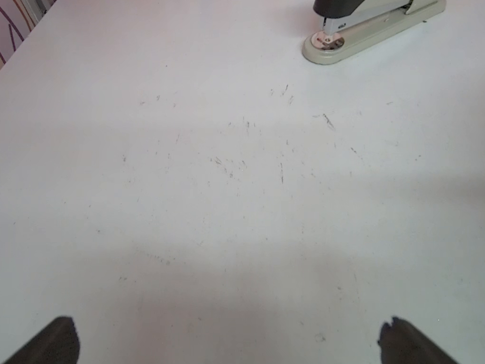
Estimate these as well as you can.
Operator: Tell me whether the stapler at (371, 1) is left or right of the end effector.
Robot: Right.
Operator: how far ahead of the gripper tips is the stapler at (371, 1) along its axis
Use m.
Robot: Roughly 0.212 meters.
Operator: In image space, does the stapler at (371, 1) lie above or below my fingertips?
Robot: Above.
